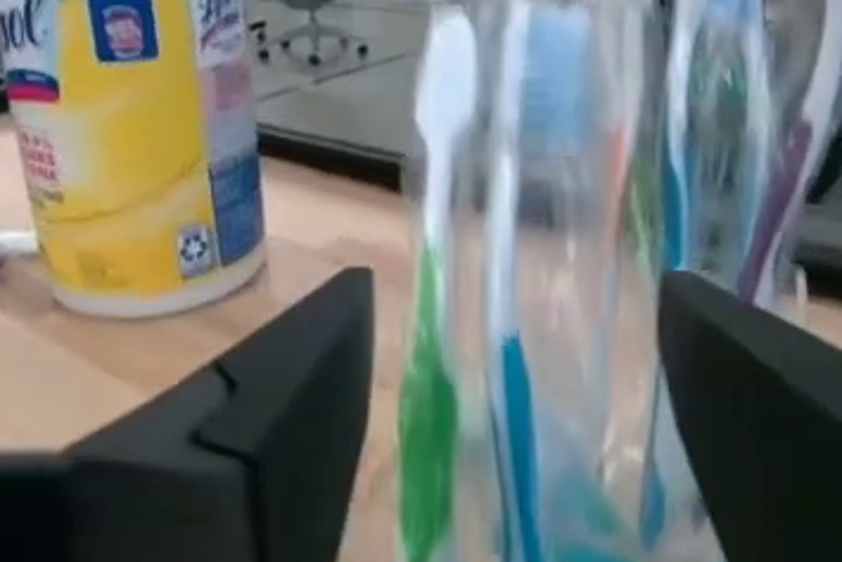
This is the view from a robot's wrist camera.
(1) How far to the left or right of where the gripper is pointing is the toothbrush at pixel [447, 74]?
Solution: 0.4 inches left
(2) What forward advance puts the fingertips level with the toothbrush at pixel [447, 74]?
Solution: 2.3 inches
